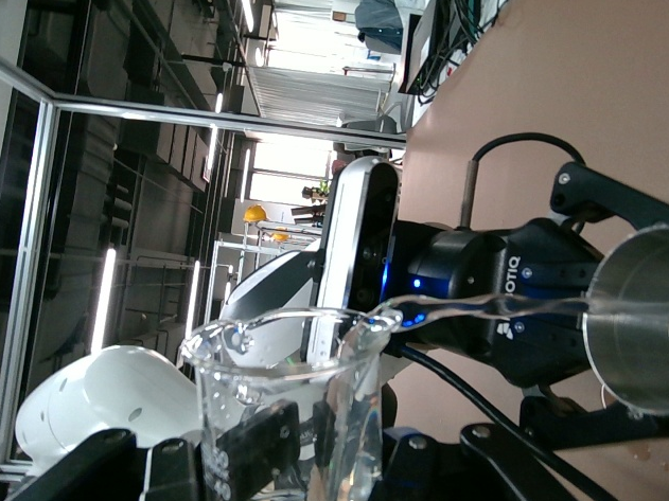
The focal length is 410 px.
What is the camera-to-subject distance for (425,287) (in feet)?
0.797

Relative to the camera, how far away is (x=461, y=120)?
836 millimetres

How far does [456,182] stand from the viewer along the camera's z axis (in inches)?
32.52

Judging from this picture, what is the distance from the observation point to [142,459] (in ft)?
0.337

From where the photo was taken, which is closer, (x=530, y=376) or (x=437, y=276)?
(x=530, y=376)

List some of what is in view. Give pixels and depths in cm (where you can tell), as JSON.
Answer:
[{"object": "stream", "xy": [493, 307], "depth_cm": 21.6}, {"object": "goblet", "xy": [636, 327], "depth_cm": 12.5}, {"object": "clear cup", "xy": [286, 400]}]

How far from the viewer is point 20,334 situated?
1.248m

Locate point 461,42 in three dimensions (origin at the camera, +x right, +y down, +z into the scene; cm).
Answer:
(27.3, -44.5, 87.5)

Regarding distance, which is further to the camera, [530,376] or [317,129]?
[317,129]

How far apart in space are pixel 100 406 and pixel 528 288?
0.408m

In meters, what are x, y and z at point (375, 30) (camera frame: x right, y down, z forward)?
(0.251, -1.335, 2.477)

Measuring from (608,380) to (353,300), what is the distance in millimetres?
123

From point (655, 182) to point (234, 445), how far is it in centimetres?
39.0

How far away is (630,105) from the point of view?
14.76 inches

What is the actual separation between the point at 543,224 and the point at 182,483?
190 mm

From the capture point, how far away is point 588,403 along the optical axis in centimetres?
37.7

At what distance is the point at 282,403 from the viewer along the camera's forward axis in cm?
9.4

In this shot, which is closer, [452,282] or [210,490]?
[210,490]
